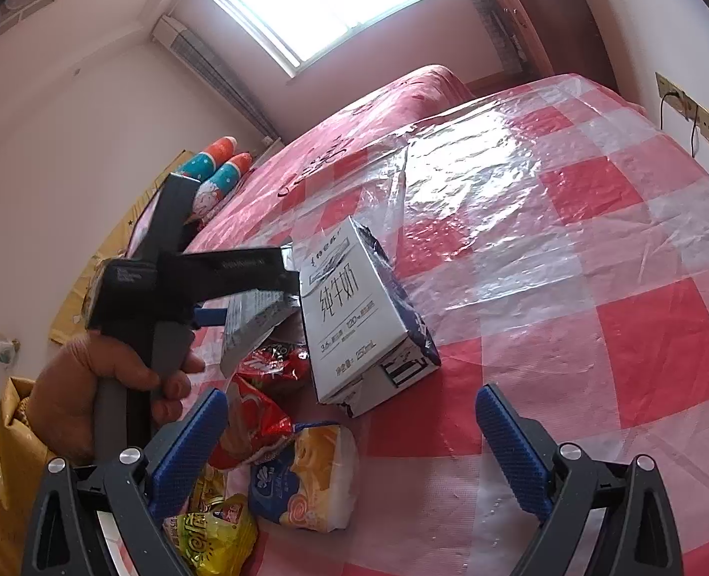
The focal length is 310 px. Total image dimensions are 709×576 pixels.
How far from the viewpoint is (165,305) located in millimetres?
164

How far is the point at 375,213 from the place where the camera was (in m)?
0.276

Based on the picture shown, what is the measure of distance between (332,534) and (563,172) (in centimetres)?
25.0

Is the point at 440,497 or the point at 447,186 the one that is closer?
the point at 440,497

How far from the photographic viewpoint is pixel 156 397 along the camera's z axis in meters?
0.154

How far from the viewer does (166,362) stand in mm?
167

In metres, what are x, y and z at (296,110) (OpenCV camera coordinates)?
(-0.554, -1.702, 2.560)

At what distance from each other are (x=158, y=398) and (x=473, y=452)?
0.584 feet

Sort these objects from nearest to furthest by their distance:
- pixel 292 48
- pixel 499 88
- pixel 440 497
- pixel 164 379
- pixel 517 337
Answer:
pixel 440 497 < pixel 517 337 < pixel 164 379 < pixel 499 88 < pixel 292 48

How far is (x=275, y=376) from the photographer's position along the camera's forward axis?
0.170m

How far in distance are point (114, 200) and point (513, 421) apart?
8.740 feet

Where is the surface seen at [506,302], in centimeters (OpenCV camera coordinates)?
(7.4, 0.6, 13.8)

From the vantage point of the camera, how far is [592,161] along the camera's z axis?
147mm

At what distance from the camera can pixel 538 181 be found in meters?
0.170

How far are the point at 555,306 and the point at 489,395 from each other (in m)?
0.058

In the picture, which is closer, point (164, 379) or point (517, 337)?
point (517, 337)

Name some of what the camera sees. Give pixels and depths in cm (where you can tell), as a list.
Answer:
- wall socket (691,112)
- red snack bag (277,364): 17.9 cm
- wrapper (252,326): 24.3 cm
- white milk carton (356,317): 14.5 cm
- tissue pack (306,476): 12.3 cm
- yellow snack bag (212,537): 11.4 cm

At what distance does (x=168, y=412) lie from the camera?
154 mm
